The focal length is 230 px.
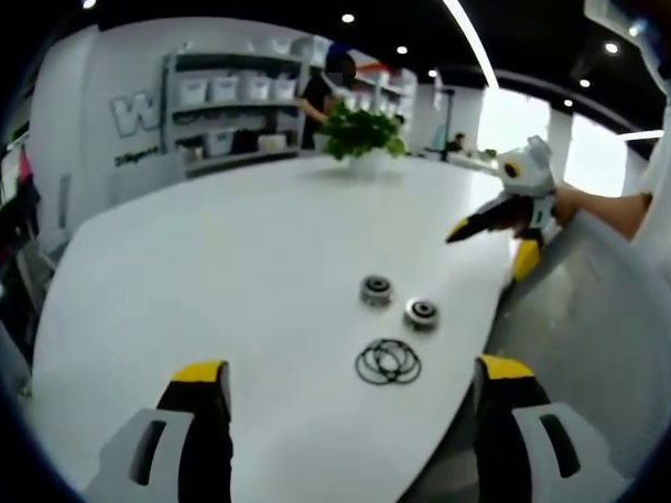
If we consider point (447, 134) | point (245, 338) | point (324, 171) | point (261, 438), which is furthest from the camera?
point (447, 134)

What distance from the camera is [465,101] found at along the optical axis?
370.7 cm

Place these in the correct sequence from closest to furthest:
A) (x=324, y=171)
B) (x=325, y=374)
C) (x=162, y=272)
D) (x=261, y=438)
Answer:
(x=261, y=438)
(x=325, y=374)
(x=162, y=272)
(x=324, y=171)

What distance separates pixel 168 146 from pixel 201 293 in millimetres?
2108

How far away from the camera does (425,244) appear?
0.421 m

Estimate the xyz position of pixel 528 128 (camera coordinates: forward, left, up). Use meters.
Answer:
(2.976, -3.785, 2.496)

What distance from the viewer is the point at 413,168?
4.063 ft

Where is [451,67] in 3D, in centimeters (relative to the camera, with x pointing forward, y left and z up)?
(335.7, -237.4, 392.4)

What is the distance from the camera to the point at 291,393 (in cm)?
17.5

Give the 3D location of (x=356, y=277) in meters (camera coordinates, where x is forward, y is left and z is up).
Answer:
(0.328, -0.029, -0.037)

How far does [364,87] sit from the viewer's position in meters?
2.947

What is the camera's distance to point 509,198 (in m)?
0.258

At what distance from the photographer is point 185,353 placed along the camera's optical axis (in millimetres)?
195

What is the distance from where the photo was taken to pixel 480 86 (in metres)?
3.328

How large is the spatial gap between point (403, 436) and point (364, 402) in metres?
0.047

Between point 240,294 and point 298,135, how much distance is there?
297.1cm

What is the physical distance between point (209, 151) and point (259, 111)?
86.2 centimetres

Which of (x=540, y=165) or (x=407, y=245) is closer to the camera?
(x=540, y=165)

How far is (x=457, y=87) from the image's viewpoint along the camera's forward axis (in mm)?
3687

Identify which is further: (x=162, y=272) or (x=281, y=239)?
(x=281, y=239)

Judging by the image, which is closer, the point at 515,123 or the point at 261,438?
the point at 261,438

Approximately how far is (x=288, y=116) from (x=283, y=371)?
308.5 cm

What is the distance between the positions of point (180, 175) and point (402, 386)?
1.261 m
